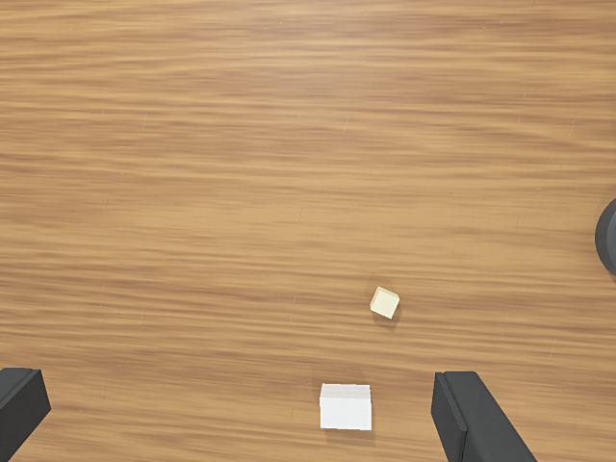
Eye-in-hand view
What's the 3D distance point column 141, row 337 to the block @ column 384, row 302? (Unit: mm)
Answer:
250 mm
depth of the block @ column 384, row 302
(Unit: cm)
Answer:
36.4 cm
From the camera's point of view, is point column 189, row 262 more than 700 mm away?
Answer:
no
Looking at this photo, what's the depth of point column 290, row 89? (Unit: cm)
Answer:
38.1 cm
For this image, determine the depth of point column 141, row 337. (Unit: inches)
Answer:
16.3 in
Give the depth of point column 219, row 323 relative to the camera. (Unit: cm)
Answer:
40.3 cm
